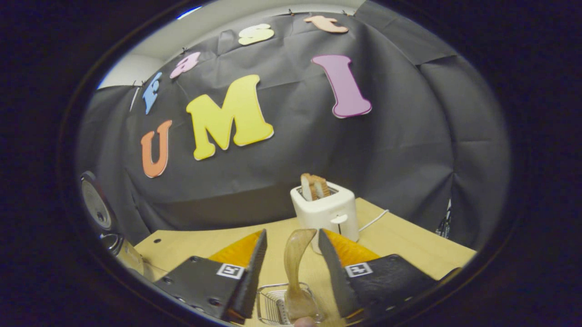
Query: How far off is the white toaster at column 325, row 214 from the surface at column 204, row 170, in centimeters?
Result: Approximately 50.4 centimeters
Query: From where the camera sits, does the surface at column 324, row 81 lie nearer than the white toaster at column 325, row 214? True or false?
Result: False
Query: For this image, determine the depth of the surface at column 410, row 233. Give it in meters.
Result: Approximately 0.265 meters
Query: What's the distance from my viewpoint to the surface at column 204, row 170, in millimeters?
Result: Approximately 546 millimeters
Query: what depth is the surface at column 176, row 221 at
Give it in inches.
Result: Approximately 23.8 inches
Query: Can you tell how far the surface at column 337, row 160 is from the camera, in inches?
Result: Approximately 20.6 inches
